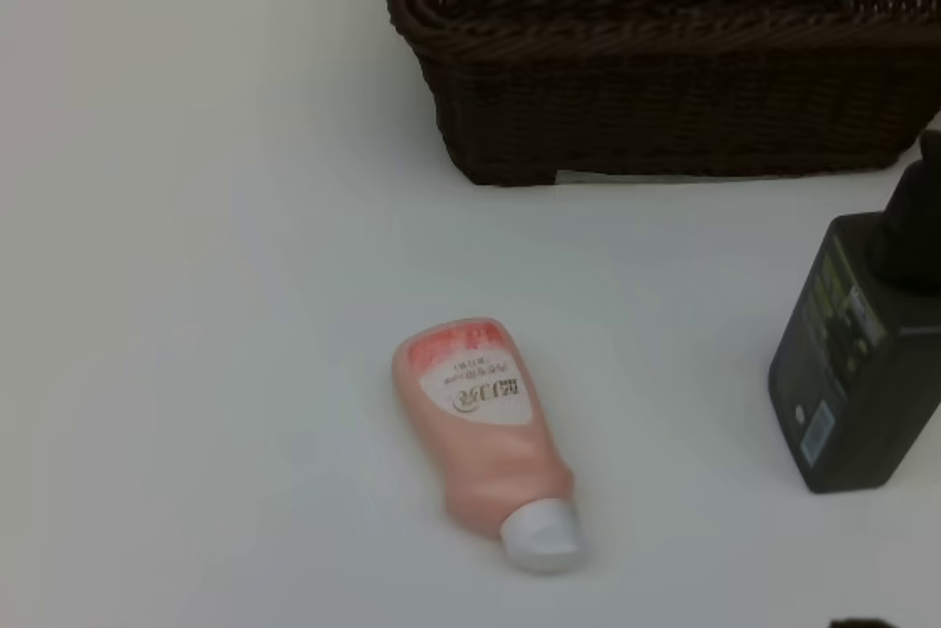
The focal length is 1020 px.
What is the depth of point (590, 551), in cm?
40.3
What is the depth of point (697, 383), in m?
0.456
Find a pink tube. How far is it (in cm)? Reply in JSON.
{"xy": [483, 436], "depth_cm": 40.0}
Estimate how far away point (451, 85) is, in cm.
46.7
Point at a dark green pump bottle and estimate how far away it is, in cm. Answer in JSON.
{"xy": [877, 362], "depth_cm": 35.3}
